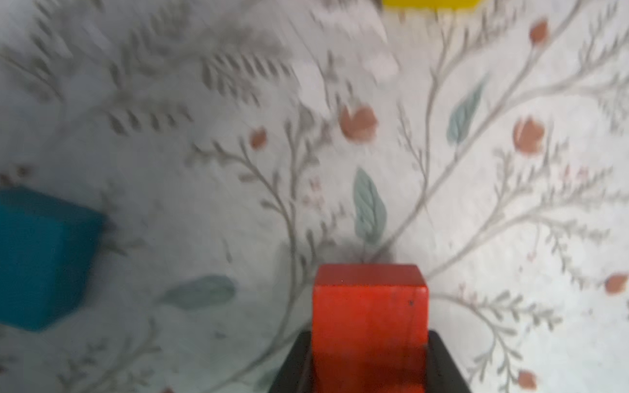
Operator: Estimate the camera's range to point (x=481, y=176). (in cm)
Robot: Its depth is about 10.0 cm.
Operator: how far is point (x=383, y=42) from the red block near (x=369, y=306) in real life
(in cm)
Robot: I'd say 7.3 cm.
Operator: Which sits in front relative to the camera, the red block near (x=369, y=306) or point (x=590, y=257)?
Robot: The red block near (x=369, y=306) is nearer the lens.
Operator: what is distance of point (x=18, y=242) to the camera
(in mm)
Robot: Roughly 103 mm.
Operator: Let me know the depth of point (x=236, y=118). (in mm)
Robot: Approximately 106 mm.
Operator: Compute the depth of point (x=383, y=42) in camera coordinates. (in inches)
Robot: Around 3.8 in.
